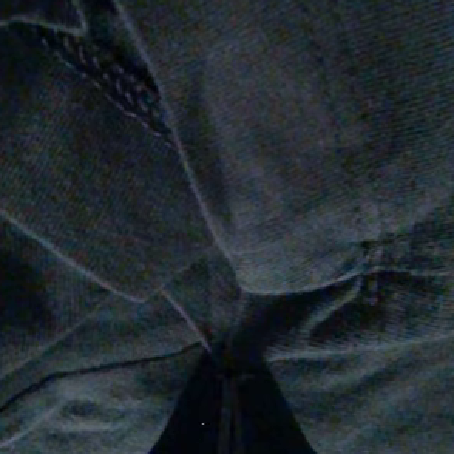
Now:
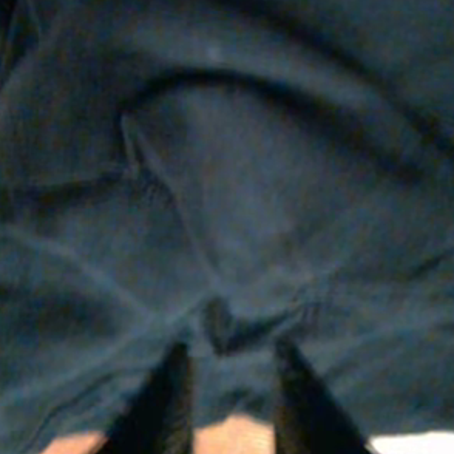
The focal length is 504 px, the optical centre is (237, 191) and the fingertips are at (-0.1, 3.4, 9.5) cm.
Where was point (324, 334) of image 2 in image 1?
[395, 323]
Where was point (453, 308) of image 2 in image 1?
out of view
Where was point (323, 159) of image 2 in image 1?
[430, 15]
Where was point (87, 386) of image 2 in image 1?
[2, 401]
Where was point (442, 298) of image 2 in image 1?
out of view
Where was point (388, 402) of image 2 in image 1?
out of view
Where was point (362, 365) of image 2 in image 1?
[421, 370]
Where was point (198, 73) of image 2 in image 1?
out of view
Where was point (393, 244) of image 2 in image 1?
out of view
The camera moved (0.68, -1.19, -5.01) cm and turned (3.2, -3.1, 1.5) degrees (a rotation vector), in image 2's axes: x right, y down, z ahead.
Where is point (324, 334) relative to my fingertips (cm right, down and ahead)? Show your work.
In image 1: (395, 323)
Lens distortion: small
With the camera's turn undone = (395, 323) rotated by (-3.2, 3.1, -1.5) degrees = (432, 352)
Shift in x = 432 − 324 = 108 px
Pixels from centre = 432 − 237 = 195 px
Depth = (focal length × move right − pixels from centre × move ahead) ÷ shift = (504 × 0.68 − 195 × (-5.01)) ÷ 108 = (342.72 − (-976.95)) ÷ 108 = 1319.67 ÷ 108 = 12.2 cm
Right of the camera = (x − centre x) × depth ÷ focal length = (324 − 237) × 12.2 ÷ 504 = 2.1 cm
Down from the camera = (y − centre y) × depth ÷ focal length = (334 − 191) × 12.2 ÷ 504 = 3.5 cm
Offset = (right, down, depth) − fingertips = (2.1, 3.5, 12.2) − (-0.1, 3.4, 9.5) = (2.2, 0.1, 2.7) cm
Between the fingers? no
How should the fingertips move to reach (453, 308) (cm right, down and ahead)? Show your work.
In image 1: out of view, so can't triangulate
Estimated depth ≈ 11.7 cm
Right of the camera = (x − centre x) × depth ÷ focal length = (453 − 237) × 11.7 ÷ 504 = 5.0 cm
Down from the camera = (y − centre y) × depth ÷ focal length = (308 − 191) × 11.7 ÷ 504 = 2.7 cm
Offset = (right, down, depth) − fingertips = (5.0, 2.7, 11.7) − (-0.1, 3.4, 9.5) = (5.1, -0.7, 2.2) cm
Between the fingers? no
